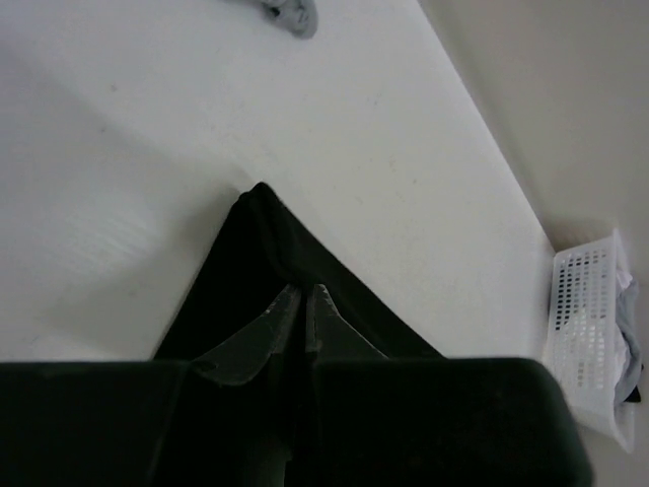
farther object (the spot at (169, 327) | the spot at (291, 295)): The spot at (169, 327).
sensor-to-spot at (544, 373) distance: 0.033 meters.
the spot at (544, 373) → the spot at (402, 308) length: 0.362 meters.
